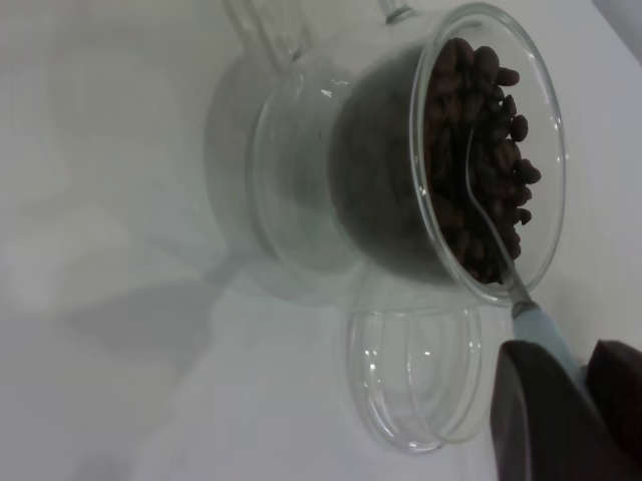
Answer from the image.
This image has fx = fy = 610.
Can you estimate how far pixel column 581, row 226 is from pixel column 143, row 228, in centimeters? 32.6 cm.
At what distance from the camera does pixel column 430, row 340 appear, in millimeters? 293 mm.
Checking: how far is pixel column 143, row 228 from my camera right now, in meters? 0.191 m.
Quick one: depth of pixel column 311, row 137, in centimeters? 23.9 cm.
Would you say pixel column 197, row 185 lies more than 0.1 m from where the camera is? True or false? True.
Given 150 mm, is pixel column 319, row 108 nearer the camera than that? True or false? False.
